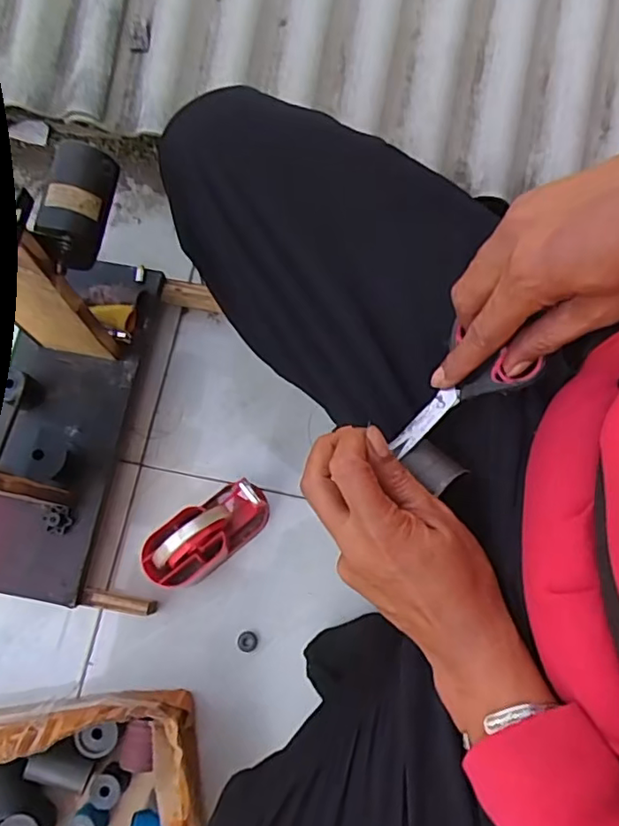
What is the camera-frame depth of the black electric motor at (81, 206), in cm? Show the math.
Opposite edges: (95, 147), (60, 272)
Real size across the view ≈ 11.2 cm
Size in the image = √((95 − 60)² + (272 − 147)²) = 130 px
Focal length ≈ 590 px
Depth = focal length × real size / size in the image = 590 × 11.2 / 130 = 50.8 cm
